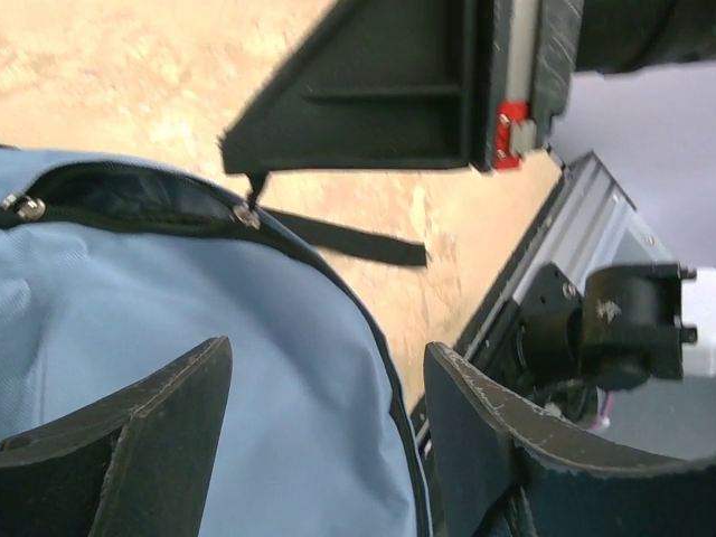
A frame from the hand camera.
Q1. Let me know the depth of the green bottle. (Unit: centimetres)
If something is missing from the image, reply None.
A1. None

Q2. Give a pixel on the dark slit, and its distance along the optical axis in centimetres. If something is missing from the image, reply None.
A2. [116, 192], 22.7 cm

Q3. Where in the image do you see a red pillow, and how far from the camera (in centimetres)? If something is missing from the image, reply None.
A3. None

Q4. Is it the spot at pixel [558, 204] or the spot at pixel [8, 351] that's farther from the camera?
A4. spot at pixel [558, 204]

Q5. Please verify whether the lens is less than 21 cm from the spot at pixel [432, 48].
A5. yes

